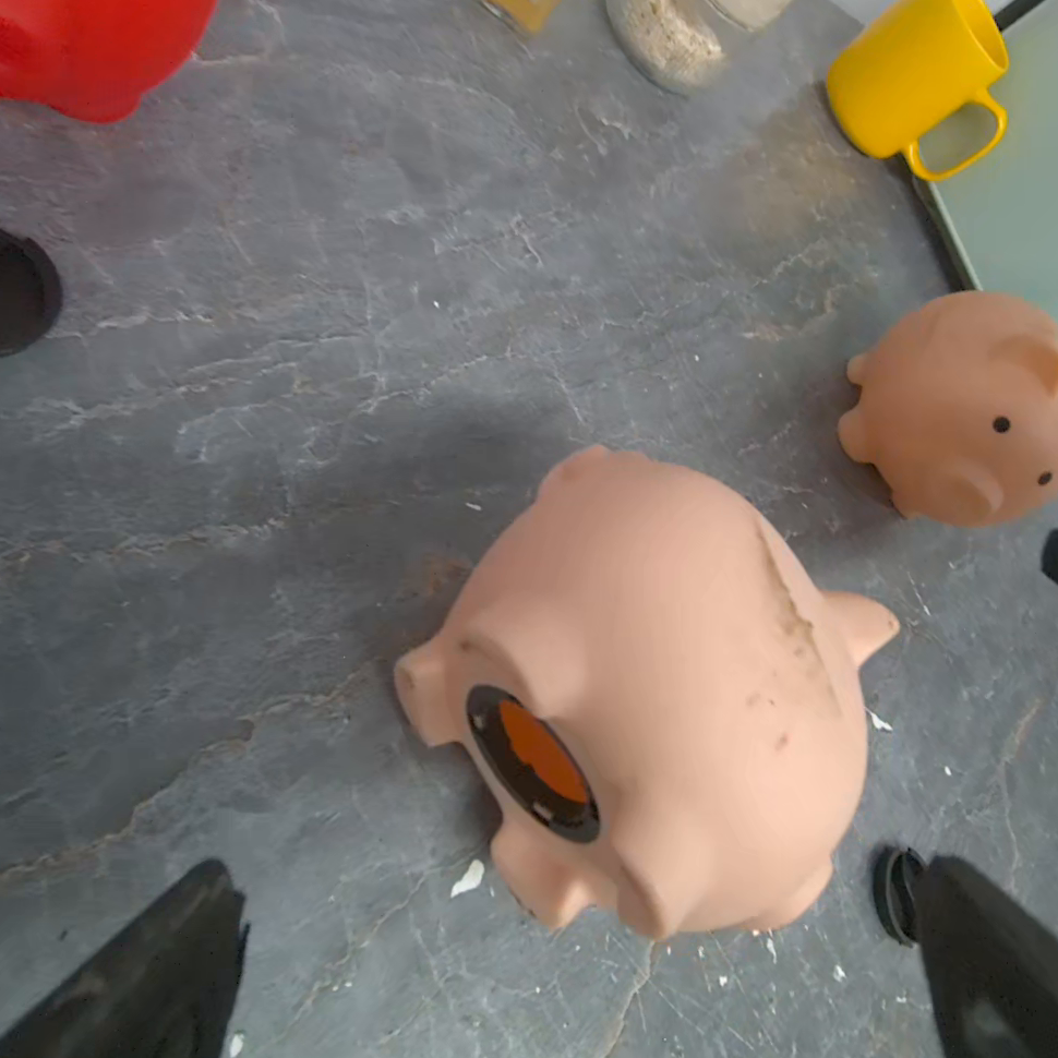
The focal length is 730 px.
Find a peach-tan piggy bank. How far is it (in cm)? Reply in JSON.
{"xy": [637, 669], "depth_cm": 15.5}
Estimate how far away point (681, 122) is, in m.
0.411
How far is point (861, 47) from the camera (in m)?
0.521
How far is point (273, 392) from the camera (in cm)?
21.9
